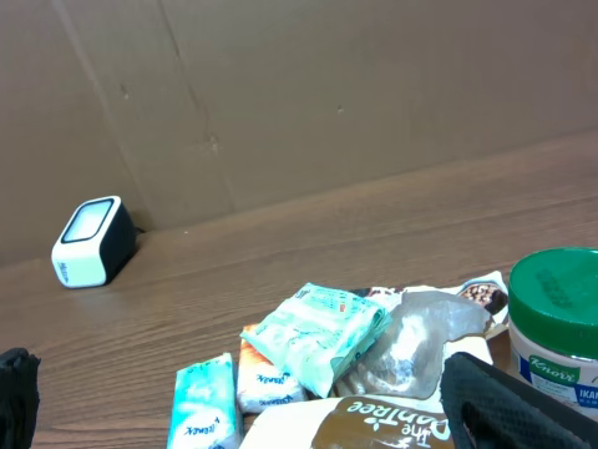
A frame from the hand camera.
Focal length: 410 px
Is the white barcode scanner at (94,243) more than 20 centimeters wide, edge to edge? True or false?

false

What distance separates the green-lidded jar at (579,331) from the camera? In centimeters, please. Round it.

Estimated at 20 centimeters.

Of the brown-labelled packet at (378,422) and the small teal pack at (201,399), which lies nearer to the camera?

The brown-labelled packet, I think.

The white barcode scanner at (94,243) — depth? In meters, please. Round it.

Approximately 0.56 meters.

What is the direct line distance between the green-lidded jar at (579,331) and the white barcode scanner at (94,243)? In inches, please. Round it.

Around 20 inches, point to point.

